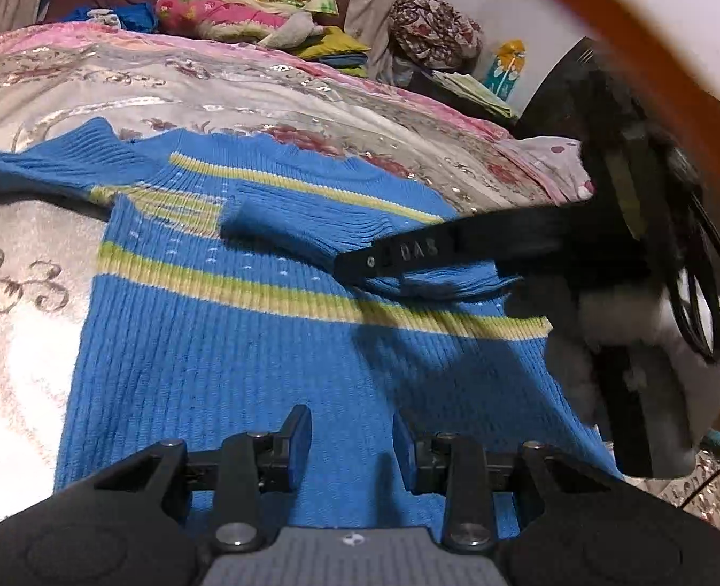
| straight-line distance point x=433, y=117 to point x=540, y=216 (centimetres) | 93 |
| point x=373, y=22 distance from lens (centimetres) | 176 |
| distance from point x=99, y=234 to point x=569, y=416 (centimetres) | 33 |
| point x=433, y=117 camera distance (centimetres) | 95 |
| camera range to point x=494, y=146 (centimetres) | 103 |
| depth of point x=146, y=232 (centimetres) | 20 |
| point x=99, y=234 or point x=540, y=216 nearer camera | point x=540, y=216 |
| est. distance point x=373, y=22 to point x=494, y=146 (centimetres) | 129 |
